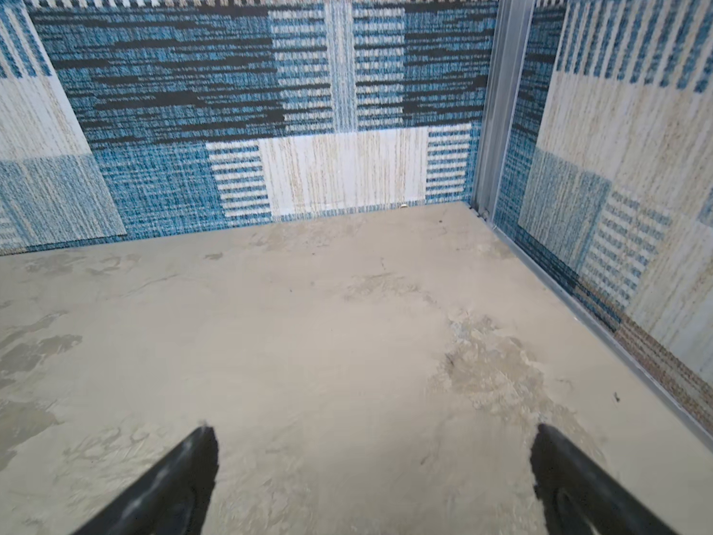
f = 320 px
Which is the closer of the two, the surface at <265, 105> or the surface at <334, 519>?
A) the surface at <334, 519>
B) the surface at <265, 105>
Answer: A)
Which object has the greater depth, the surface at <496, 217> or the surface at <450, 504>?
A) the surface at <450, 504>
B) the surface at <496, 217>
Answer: B)
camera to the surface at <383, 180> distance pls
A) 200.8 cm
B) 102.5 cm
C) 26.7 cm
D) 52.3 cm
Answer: D)
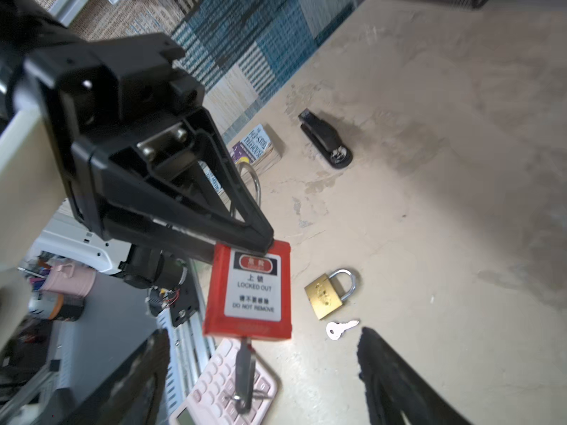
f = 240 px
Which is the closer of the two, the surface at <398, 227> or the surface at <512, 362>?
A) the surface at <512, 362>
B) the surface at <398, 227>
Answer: A)
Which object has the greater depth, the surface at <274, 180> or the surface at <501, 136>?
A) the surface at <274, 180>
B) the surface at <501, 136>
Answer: A)
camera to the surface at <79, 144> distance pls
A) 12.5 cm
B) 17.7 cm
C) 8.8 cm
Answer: C)
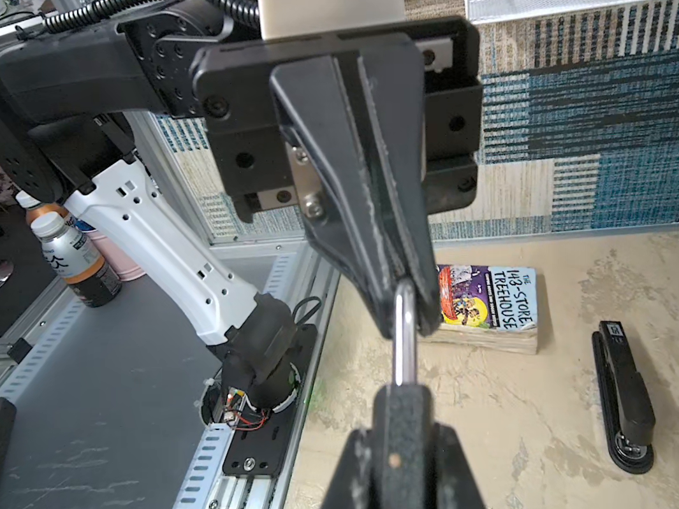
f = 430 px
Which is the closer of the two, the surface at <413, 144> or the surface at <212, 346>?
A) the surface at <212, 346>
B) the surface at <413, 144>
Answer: B)
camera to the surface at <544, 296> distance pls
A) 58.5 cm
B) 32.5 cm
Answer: A)
